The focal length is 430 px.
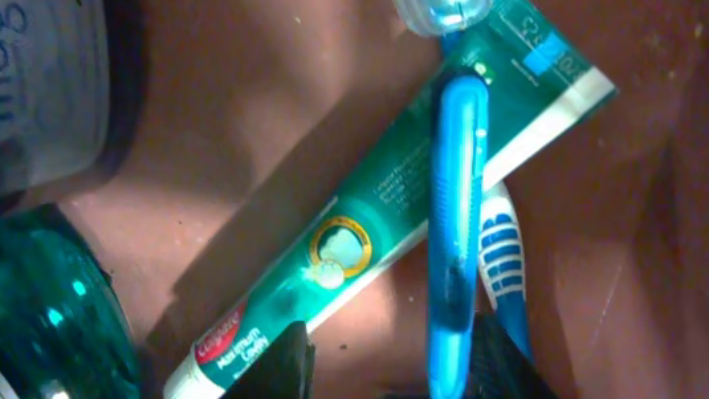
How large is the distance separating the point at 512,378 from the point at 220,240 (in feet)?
0.305

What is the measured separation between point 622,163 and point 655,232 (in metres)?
0.024

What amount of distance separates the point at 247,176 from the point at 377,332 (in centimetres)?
6.2

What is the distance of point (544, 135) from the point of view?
9.3cm

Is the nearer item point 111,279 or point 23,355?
point 23,355

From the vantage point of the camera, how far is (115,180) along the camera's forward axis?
128 millimetres

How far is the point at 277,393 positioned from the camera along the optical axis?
0.067 m

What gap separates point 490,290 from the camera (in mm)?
116

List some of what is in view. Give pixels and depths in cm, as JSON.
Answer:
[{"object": "white cap", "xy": [191, 390], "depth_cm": 12.6}, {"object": "teal round bottle", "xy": [33, 328], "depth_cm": 11.3}]

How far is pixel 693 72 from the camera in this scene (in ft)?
0.343

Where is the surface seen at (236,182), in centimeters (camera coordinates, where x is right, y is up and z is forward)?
(-3.4, 0.5, 12.5)

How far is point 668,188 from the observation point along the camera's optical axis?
11.5 centimetres

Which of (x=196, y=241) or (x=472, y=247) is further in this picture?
(x=196, y=241)

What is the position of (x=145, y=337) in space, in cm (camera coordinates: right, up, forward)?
(-6.8, -4.5, 14.4)

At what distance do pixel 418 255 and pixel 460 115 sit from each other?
0.172ft

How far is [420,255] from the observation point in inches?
4.98

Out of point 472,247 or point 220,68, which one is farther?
point 220,68

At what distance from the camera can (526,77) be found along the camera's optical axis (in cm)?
9.2
